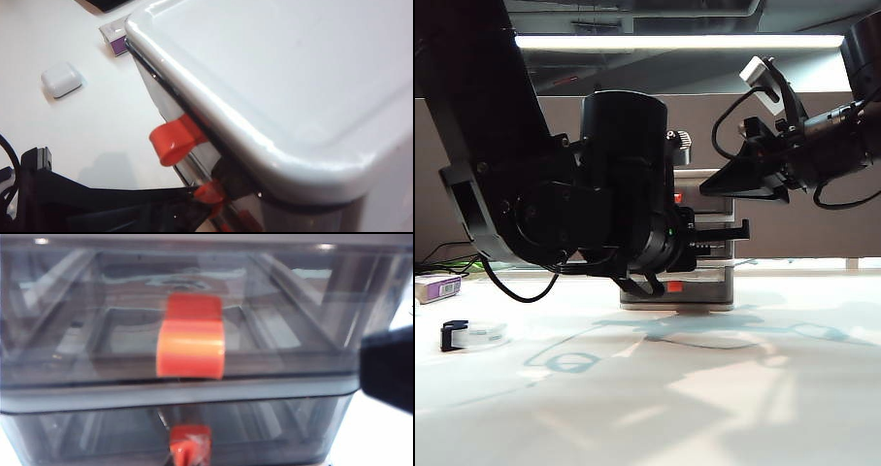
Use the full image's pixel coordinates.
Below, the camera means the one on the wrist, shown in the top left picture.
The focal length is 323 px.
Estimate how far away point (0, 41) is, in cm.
58.8
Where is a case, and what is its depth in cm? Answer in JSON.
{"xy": [61, 79], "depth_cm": 40.3}
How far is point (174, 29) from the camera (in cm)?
14.6
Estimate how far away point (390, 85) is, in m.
0.093
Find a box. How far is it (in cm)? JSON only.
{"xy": [115, 36], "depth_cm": 43.9}
